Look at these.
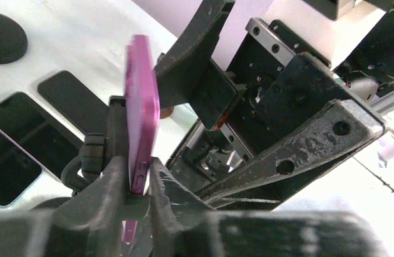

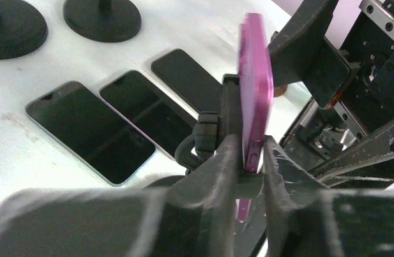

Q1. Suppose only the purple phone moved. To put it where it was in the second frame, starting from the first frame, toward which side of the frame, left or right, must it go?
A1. right

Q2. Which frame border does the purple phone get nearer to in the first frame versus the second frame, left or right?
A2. left

